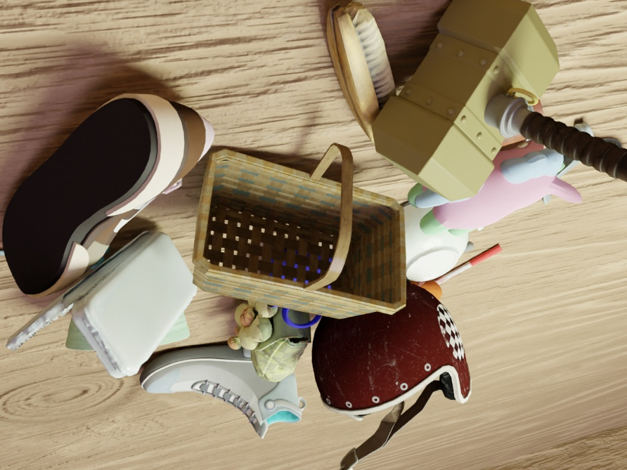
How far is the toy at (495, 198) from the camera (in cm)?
80.9
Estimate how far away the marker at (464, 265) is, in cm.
111.5
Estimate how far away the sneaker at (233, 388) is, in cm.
106.1
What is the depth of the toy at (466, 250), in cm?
104.1
